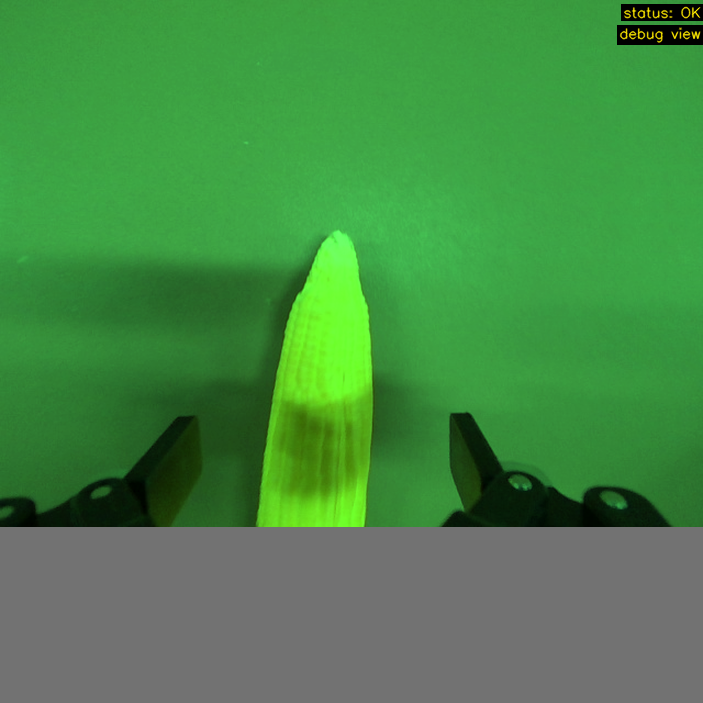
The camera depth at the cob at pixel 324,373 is 6.9 in.
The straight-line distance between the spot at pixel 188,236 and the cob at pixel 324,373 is 3.8 in.
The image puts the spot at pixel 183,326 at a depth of 8.2 in.
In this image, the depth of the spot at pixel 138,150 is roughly 8.0 in.
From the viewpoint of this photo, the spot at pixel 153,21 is 8.0 in away.
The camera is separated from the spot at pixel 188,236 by 8.1 in.
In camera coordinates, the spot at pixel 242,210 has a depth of 8.2 in.
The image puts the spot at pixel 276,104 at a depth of 8.2 in.
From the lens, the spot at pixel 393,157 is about 8.5 in away.
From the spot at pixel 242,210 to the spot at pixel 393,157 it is 3.2 in.
